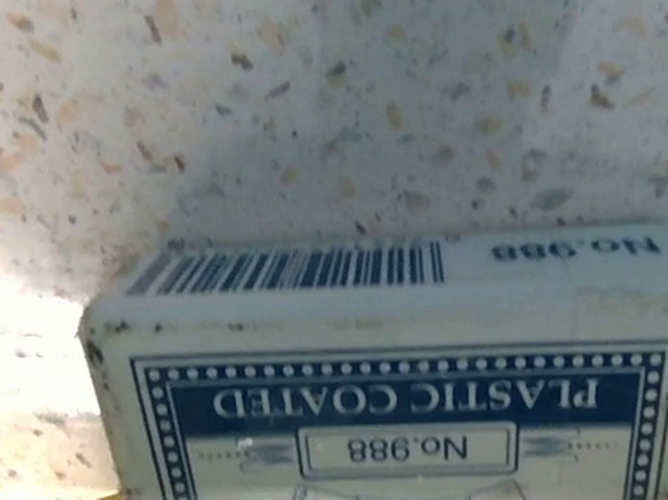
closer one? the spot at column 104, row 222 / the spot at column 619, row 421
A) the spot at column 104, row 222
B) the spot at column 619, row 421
B
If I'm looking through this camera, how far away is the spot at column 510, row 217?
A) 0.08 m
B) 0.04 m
A
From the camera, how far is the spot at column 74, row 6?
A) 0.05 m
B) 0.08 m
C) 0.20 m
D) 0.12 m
B
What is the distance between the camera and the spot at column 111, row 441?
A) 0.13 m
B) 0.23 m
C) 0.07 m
C
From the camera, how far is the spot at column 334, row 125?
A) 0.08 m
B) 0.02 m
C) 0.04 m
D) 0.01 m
A
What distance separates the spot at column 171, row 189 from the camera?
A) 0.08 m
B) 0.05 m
A
